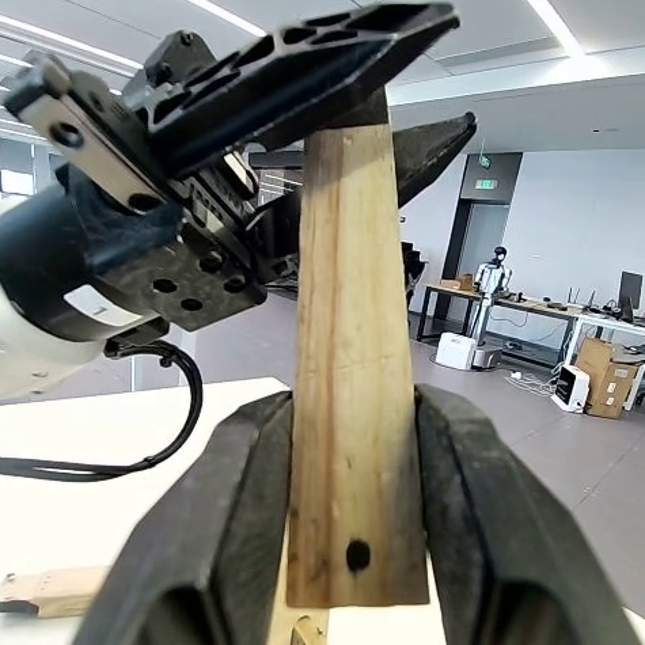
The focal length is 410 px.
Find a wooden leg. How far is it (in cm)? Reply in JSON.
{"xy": [356, 537], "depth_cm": 8.2}
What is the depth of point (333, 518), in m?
0.084
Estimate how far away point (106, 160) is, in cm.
10.3
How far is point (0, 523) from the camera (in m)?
0.406
